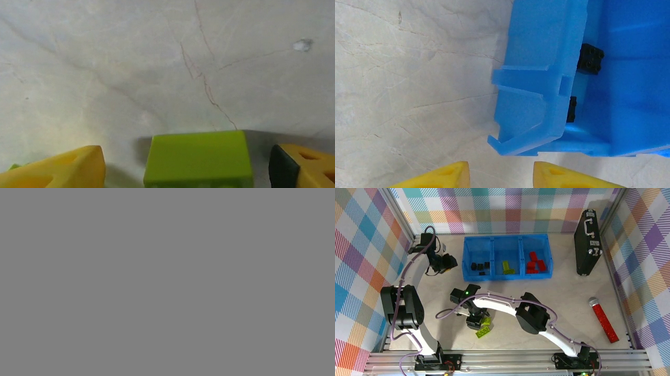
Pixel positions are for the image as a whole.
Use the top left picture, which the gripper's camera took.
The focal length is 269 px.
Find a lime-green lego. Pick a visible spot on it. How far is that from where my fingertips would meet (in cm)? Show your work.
Where the fingertips would meet: at (187, 159), depth ≈ 9.3 cm
Lime-green lego: at (198, 157), depth ≈ 8.2 cm
Ahead = object depth − fingertip depth = 8.2 − 9.3 = -1.1 cm
Right of the fingertips ≈ 0.3 cm
Down from the fingertips ≈ -0.5 cm
Distance = √(ahead² + right² + down²) = √((-1.1)² + 0.3² + (-0.5)²) = 1.2 cm
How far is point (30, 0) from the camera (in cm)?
7.5
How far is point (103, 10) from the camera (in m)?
0.075
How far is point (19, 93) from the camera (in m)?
0.089
